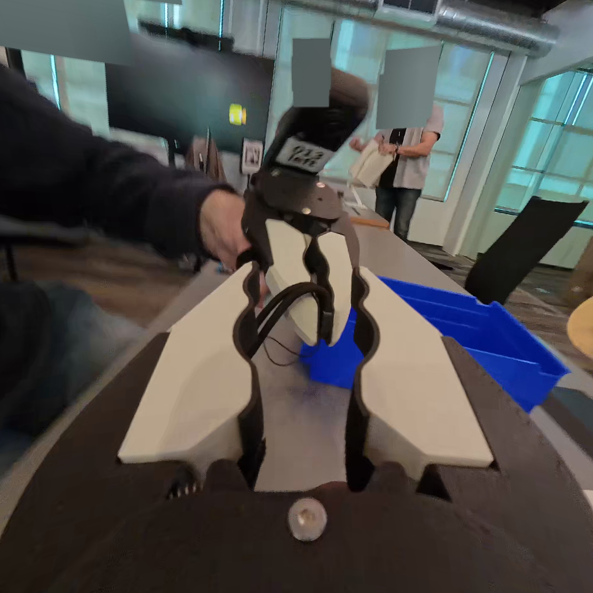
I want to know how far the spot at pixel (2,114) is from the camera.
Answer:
32.6 cm.
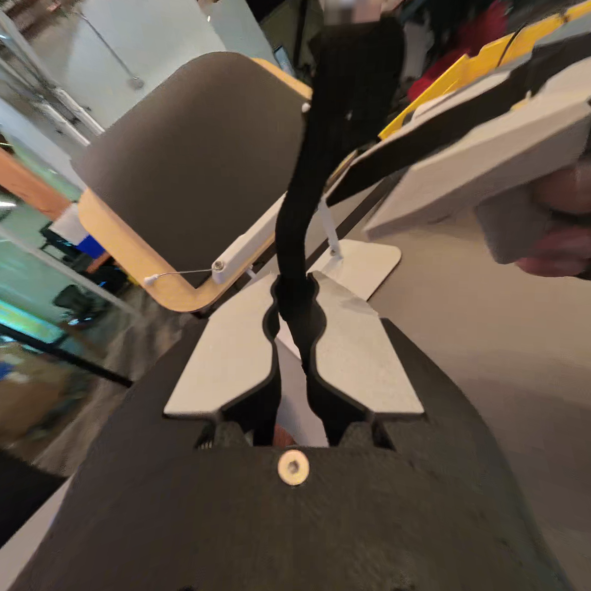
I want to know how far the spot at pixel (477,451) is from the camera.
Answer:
5.5 cm.
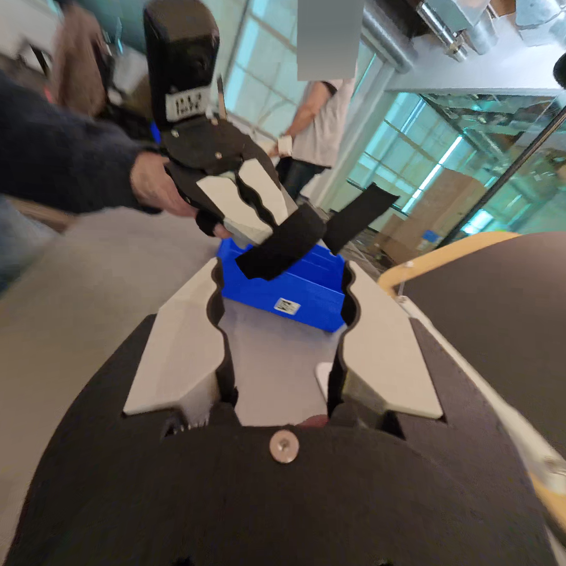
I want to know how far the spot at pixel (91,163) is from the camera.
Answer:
24.9 cm.
